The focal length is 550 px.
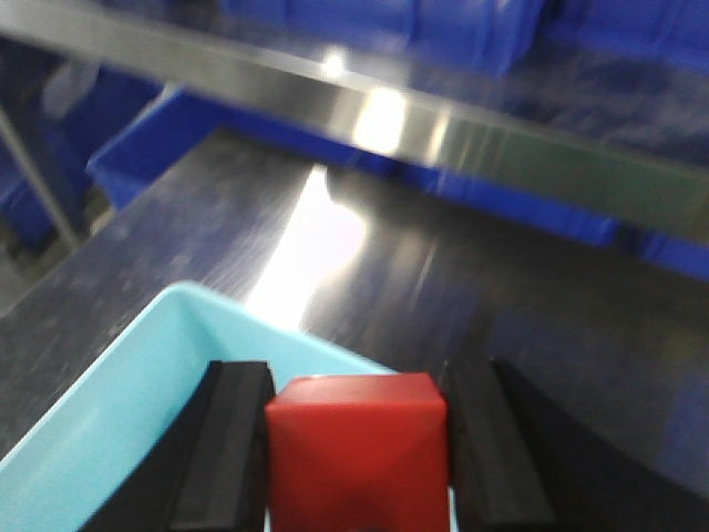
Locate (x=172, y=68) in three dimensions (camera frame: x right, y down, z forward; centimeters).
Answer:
(-18.6, -18.4, 56.4)

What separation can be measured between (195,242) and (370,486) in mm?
453

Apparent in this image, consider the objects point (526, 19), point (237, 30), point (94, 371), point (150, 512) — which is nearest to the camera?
point (150, 512)

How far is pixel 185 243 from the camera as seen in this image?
1.713ft

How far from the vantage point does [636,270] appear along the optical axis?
18.75 inches

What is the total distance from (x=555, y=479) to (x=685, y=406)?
38.6 centimetres

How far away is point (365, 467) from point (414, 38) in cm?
45.6

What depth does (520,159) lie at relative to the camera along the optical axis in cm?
44.0

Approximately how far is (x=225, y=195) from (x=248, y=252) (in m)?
0.088

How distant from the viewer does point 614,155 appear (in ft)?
1.350

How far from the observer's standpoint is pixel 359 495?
0.100 m

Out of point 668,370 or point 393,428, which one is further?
point 668,370

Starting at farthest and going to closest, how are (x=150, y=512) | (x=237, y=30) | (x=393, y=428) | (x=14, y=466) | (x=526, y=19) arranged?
(x=237, y=30), (x=526, y=19), (x=14, y=466), (x=393, y=428), (x=150, y=512)

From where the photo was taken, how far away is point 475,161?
0.456 metres

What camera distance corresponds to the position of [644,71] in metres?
0.522

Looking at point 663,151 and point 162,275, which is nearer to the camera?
point 663,151

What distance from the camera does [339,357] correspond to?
1.000ft

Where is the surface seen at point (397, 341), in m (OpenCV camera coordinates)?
(0.034, 0.075, 0.436)

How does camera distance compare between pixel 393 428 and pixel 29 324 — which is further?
pixel 29 324

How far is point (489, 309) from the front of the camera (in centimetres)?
45.4

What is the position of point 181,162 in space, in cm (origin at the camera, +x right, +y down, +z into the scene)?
(-19.2, -9.5, 60.9)

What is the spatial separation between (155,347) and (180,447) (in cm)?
27.2

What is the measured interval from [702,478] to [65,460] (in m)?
0.386
